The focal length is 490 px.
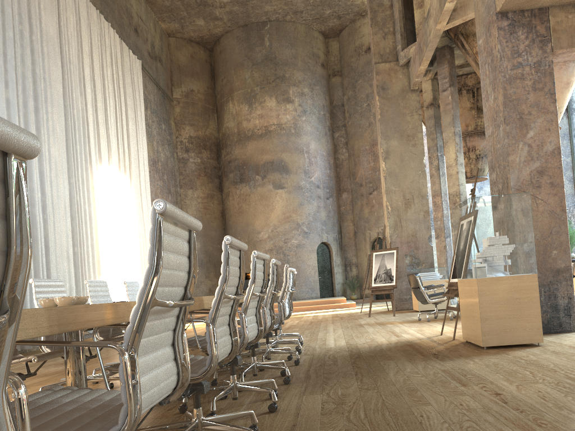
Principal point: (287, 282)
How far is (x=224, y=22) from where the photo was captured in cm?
1955

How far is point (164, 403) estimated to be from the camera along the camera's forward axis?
5.69 feet

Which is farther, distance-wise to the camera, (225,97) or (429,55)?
(225,97)

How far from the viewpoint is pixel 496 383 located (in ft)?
11.2

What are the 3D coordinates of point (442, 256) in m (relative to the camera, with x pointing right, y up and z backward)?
(4.31, 0.71, -13.71)

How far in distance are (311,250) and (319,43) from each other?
8.82 m

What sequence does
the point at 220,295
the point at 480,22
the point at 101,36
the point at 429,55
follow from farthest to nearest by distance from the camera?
the point at 101,36 → the point at 429,55 → the point at 480,22 → the point at 220,295

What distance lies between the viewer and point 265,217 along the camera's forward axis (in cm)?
1969

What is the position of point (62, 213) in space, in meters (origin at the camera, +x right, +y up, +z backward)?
(-4.83, 1.47, -10.57)

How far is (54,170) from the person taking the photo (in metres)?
10.5

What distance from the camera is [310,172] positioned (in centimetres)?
1993

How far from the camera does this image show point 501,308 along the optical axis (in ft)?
16.2

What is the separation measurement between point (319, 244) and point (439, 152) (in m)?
7.41

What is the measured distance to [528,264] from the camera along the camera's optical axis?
179 ft

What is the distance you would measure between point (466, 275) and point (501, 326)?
43.8m

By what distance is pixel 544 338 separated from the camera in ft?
17.8

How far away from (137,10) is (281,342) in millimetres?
15703

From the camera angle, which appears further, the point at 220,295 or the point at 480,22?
the point at 480,22

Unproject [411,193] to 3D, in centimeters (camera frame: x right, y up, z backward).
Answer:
(322, 229, -1279)

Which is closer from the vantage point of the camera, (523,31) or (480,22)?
(523,31)

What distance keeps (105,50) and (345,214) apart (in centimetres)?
1132

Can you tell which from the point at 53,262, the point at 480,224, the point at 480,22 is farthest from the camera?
the point at 480,224

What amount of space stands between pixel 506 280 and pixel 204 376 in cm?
385
